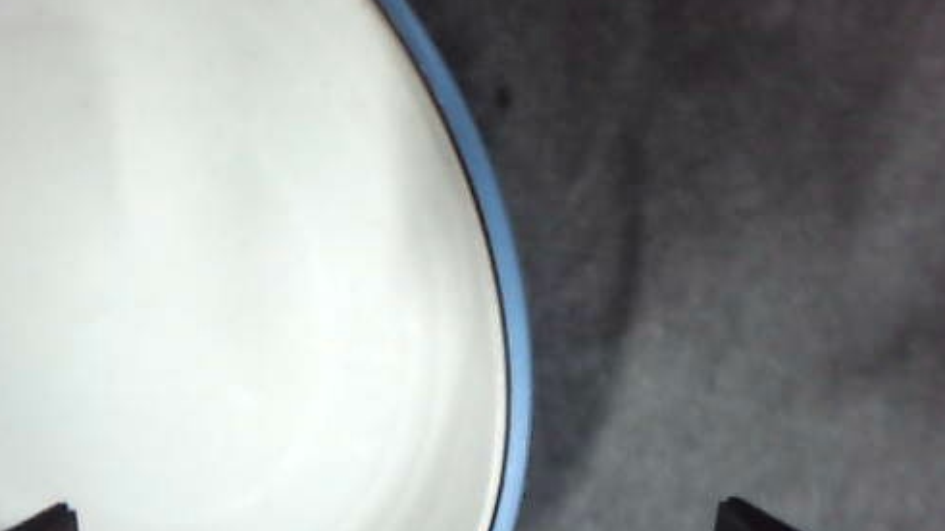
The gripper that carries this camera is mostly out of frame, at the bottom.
Question: How much higher or lower than the tool line is the white plate @ <112, 285>, as seen by the wrist camera? Tell me briefly.
Answer: Looks like 0.6 cm up.

Question: With respect to the gripper, is the white plate @ <112, 285> located on the left or on the right? Tell me briefly.
Answer: The answer is left.

Question: how far forward along the approach axis is the white plate @ <112, 285> relative to the finger tips
Tell me briefly.
Answer: 9.0 cm in the pointing direction.

